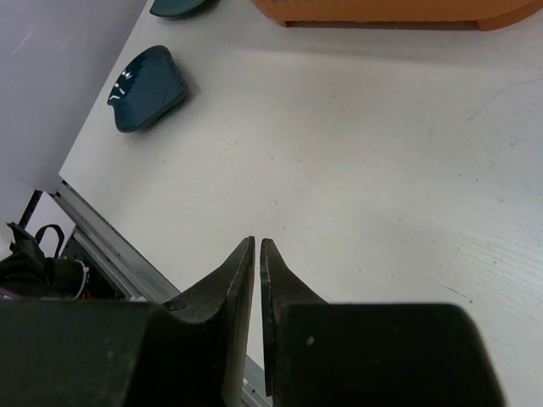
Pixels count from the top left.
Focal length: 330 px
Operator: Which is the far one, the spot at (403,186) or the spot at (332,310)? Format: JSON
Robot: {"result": "spot at (403,186)"}
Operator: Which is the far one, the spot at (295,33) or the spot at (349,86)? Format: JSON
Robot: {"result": "spot at (295,33)"}
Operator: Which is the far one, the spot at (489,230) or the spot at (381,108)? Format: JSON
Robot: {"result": "spot at (381,108)"}
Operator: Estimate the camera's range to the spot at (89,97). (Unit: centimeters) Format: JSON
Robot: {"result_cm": 72.9}
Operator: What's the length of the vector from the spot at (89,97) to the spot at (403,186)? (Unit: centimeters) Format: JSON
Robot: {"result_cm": 71.1}
